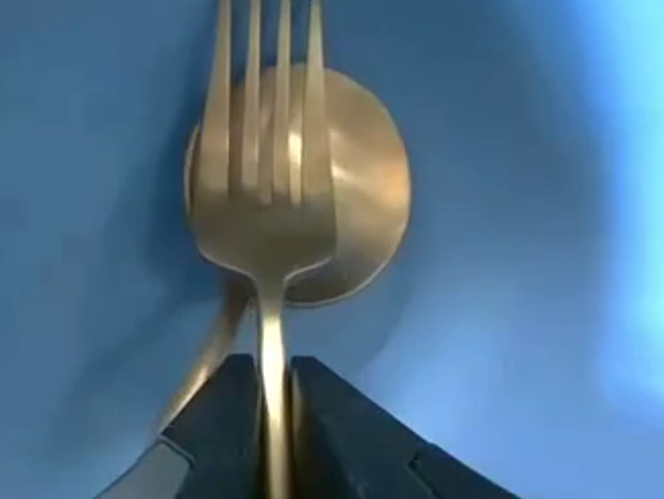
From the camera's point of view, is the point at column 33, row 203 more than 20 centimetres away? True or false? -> False.
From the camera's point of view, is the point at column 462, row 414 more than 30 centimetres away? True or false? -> False.
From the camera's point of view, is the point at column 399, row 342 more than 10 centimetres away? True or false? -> True.
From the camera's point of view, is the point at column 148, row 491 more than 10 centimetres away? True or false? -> False.
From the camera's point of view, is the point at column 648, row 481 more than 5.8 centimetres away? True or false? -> True.
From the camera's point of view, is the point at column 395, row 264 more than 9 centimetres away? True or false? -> True.
